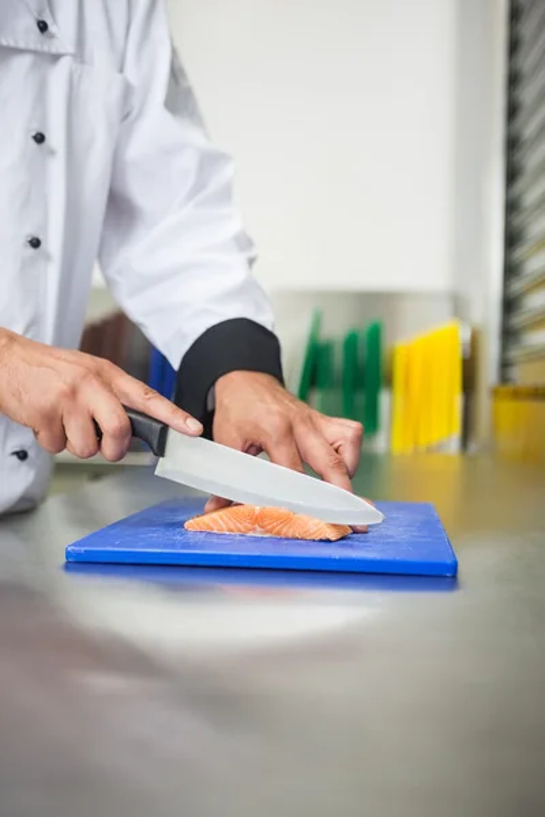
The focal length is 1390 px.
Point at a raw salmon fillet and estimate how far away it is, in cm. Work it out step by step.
Location: (266, 523)
Edges: (190, 519), (350, 530)
Span in pixels = sqrt((350 - 190)^2 + (530 - 519)^2) = 160 px
True span ≈ 14.4 cm
Depth = focal length * true span / span in pixels = 1390 * 14.4 / 160 = 125.1 cm
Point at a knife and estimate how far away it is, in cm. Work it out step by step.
Location: (245, 475)
Edges: (96, 424), (379, 522)
Span in pixels = sqrt((379 - 96)^2 + (522 - 424)^2) = 299 px
True span ≈ 26.8 cm
Depth = focal length * true span / span in pixels = 1390 * 26.8 / 299 = 124.6 cm
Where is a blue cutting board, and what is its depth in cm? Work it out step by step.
Location: (233, 550)
Edges: (70, 545), (451, 548)
Span in pixels = sqrt((451 - 70)^2 + (548 - 545)^2) = 381 px
True span ≈ 32.2 cm
Depth = focal length * true span / span in pixels = 1390 * 32.2 / 381 = 117.5 cm
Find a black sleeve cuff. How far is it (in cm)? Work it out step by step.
Location: (222, 361)
Edges: (175, 401), (267, 330)
Span in pixels = sqrt((267 - 175)^2 + (401 - 330)^2) = 116 px
True span ≈ 12.6 cm
Depth = focal length * true span / span in pixels = 1390 * 12.6 / 116 = 151.0 cm
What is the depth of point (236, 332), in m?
1.504
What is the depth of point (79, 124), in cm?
160.9
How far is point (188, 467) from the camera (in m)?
1.255
